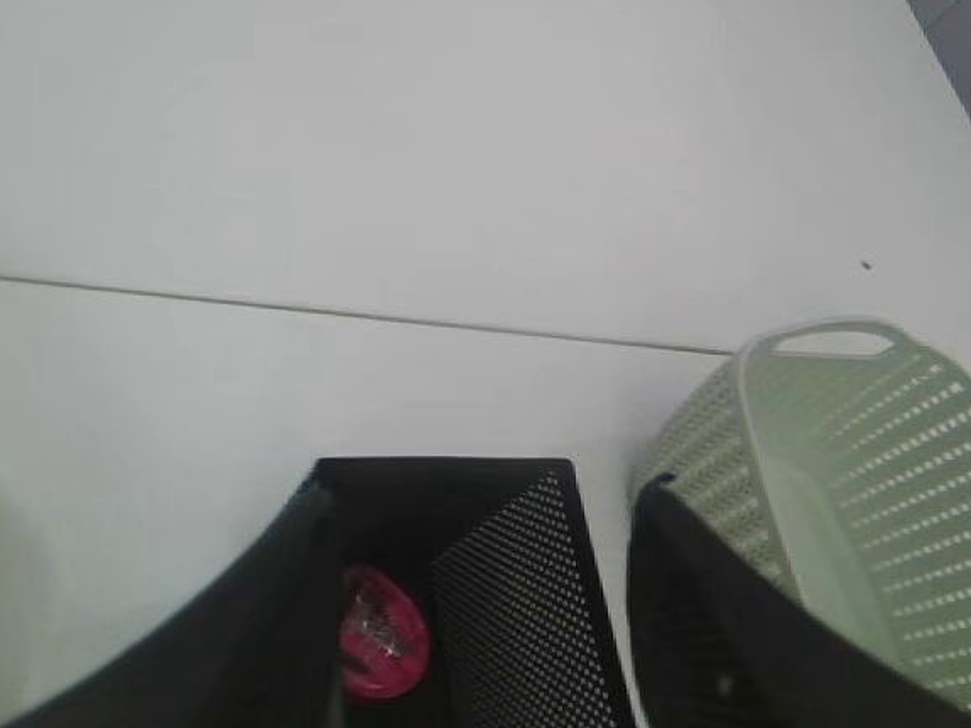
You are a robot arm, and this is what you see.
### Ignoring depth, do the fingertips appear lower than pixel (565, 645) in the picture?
no

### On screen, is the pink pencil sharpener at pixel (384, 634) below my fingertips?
yes

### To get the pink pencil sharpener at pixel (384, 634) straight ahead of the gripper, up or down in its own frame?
down

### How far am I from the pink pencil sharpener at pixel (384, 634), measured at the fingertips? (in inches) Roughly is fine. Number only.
6

